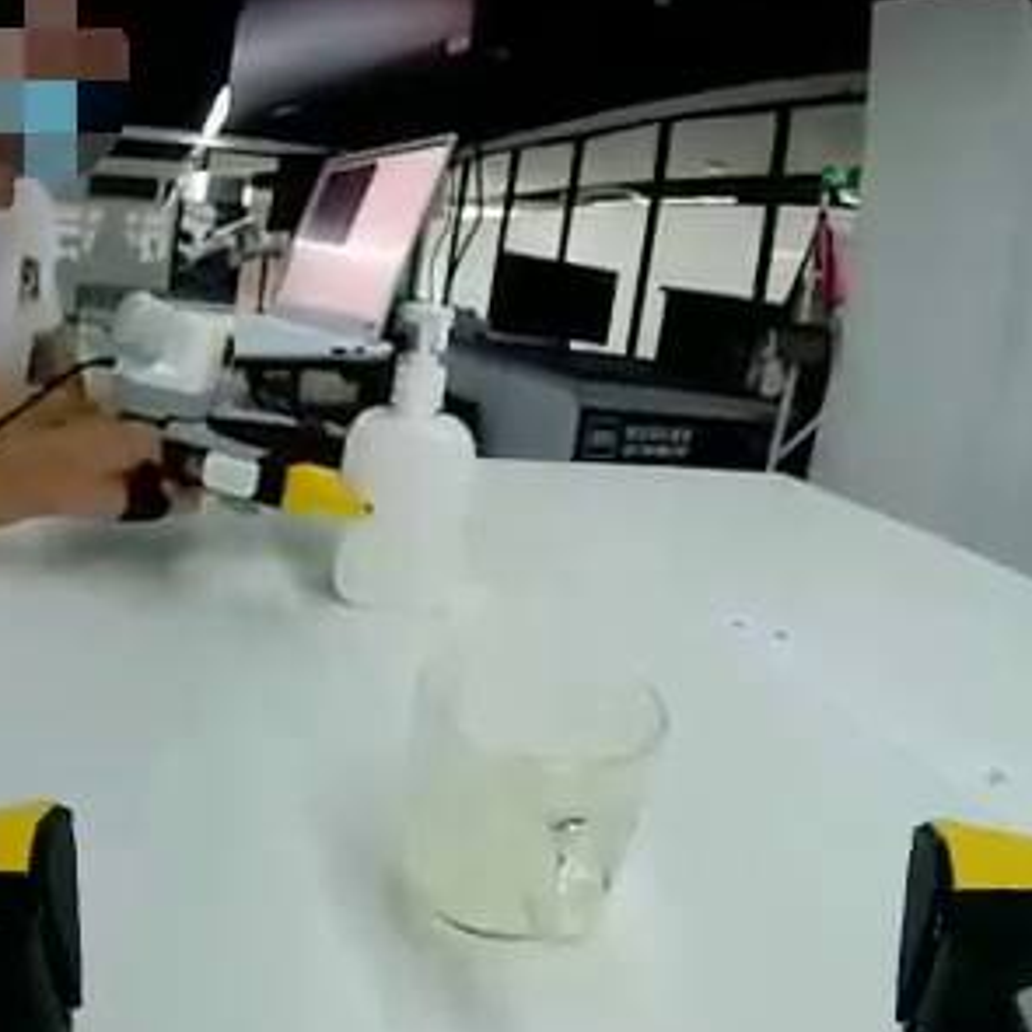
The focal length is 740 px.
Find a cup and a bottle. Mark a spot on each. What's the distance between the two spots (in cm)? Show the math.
Cup: pixel (495, 806), depth ~ 19.3 cm
Bottle: pixel (411, 456), depth ~ 44.3 cm
Gap across the image ~ 11.5 cm
Depth gap = 44.3 - 19.3 = 25.0 cm
Total distance = sqrt(gap across the image**2 + depth gap**2) = sqrt(11.5**2 + 25.0**2) = 27.5 cm
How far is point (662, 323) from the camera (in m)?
3.526
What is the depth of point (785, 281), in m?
3.362
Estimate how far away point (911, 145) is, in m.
2.186
